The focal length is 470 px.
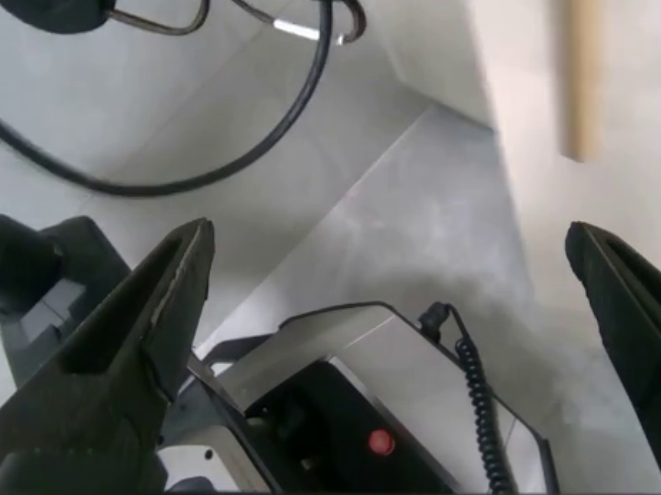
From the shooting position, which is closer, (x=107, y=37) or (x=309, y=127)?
(x=107, y=37)

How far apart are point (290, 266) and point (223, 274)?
135mm

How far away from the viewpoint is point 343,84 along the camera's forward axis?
2.655 feet

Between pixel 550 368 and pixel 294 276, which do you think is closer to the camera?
pixel 550 368

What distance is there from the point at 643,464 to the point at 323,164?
2.227ft

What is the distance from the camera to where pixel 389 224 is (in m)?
0.90

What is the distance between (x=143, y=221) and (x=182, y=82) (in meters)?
0.23

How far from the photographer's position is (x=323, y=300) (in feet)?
2.96

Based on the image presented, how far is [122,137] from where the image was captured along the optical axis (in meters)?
0.66

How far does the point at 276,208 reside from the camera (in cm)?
89.5

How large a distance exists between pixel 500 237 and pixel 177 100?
1.807ft

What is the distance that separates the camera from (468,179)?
0.85 metres

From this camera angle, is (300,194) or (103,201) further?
(300,194)

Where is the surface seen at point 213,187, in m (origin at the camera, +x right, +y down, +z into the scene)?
(-0.193, -0.101, 0.793)

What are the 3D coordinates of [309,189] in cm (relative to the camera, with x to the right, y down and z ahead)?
(-4.0, -11.4, 90.9)

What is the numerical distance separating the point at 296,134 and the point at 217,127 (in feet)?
0.50

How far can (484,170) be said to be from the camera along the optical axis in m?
0.85

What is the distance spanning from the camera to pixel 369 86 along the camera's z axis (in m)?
0.84

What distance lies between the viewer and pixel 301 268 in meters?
0.95

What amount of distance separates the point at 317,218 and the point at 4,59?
1.856ft

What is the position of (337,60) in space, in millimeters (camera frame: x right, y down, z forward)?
(13, -314, 783)
